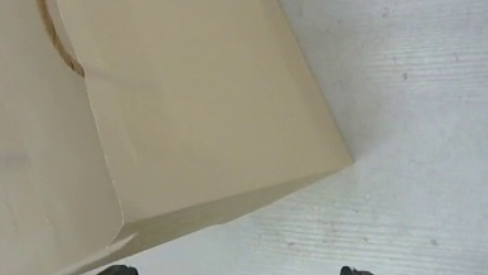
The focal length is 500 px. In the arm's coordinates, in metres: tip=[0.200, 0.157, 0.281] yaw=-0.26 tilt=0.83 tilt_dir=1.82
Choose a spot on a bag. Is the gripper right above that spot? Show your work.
Bag: pixel (167, 114)
Spot straight below the gripper: (399, 148)
Error right in the picture: about -0.063 m
Error up in the picture: about 0.034 m
Picture right, in the arm's axes = (cos(yaw), sin(yaw)) = (cos(-0.26), sin(-0.26)) = (0.966, -0.257)
Picture up, in the arm's axes = (-sin(yaw), cos(yaw)) = (0.257, 0.966)
Move = error right * picture right + error up * picture up = -0.063 * (0.966, -0.257) + 0.034 * (0.257, 0.966) = (-0.052, 0.049) m
Target = tip + move = (0.200, 0.157) + (-0.052, 0.049) = (0.148, 0.206) m
Distance to move = sqrt((-0.052)^2 + 0.049^2) = 0.071 m
Lined up (within 0.02 m)? 0.071 >= 0.02, so no
